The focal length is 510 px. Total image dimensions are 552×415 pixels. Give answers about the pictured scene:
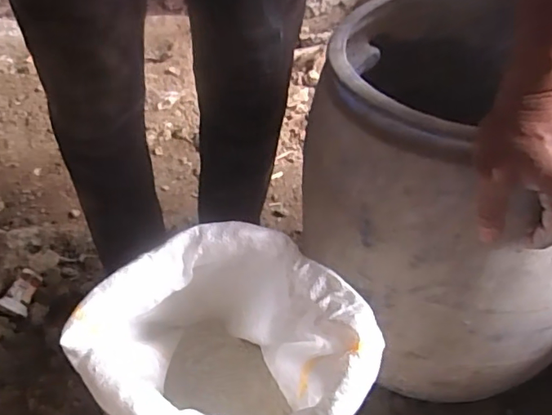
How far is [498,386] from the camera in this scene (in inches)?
27.24

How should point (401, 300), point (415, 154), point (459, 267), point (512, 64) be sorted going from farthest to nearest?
point (401, 300)
point (459, 267)
point (415, 154)
point (512, 64)

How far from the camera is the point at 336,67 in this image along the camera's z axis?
0.551 metres

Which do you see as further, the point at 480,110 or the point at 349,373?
the point at 480,110

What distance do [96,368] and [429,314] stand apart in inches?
14.32

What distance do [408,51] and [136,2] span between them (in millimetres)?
389

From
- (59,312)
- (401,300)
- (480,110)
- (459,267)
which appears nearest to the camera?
(459,267)

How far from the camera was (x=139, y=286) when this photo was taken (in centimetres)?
53.4

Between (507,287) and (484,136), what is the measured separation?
0.178 metres

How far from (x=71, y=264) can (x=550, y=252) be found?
795 mm

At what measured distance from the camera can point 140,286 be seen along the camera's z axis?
53.5 centimetres

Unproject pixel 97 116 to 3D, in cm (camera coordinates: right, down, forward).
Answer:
(-21.0, -10.6, 57.6)

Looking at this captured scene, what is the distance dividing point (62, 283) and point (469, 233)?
72.2 cm

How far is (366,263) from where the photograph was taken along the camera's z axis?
591mm

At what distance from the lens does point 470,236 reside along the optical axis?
501 mm

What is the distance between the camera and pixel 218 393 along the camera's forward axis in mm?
694

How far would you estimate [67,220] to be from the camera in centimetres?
103.4

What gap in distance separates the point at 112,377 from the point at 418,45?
0.601 m

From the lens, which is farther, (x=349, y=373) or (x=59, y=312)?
(x=59, y=312)

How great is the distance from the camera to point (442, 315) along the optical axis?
0.585 metres

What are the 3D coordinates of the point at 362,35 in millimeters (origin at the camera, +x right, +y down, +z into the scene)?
(107, -221, 698)

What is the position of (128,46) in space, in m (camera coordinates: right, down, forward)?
(-0.174, -0.188, 0.587)

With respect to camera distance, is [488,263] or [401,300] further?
[401,300]
